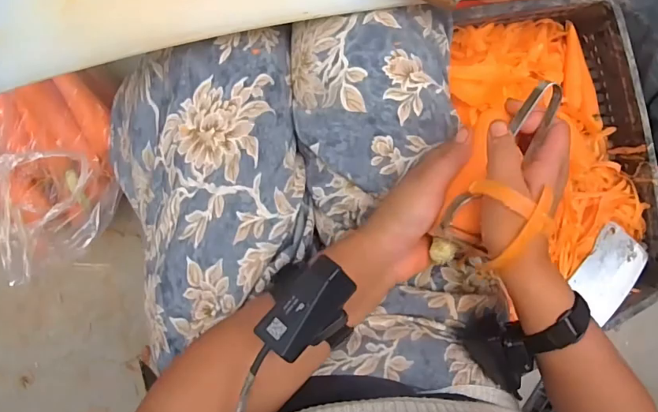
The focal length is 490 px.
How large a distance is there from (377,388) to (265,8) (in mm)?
300

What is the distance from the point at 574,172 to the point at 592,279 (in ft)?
0.53

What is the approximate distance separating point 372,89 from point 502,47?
0.32 metres

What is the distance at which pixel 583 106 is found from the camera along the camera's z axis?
0.66 metres

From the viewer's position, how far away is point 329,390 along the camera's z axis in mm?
358

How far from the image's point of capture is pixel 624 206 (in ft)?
2.12

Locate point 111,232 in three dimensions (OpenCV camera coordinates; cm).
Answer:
(-36.8, 5.1, 75.9)

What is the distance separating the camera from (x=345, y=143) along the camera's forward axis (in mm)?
401

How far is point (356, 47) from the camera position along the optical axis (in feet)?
1.26

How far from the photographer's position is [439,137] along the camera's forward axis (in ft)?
1.34

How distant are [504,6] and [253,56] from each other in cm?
34.9

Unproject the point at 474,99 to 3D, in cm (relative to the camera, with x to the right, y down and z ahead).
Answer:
(17.0, -12.5, 54.1)

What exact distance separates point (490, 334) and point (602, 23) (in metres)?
0.53

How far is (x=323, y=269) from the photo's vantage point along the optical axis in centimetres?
30.3

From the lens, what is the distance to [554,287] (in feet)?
1.09

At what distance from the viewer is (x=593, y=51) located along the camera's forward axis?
2.129 ft

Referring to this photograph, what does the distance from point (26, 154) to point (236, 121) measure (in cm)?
29.5

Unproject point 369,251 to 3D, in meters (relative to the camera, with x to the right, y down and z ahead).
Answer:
(0.029, 0.033, 0.352)
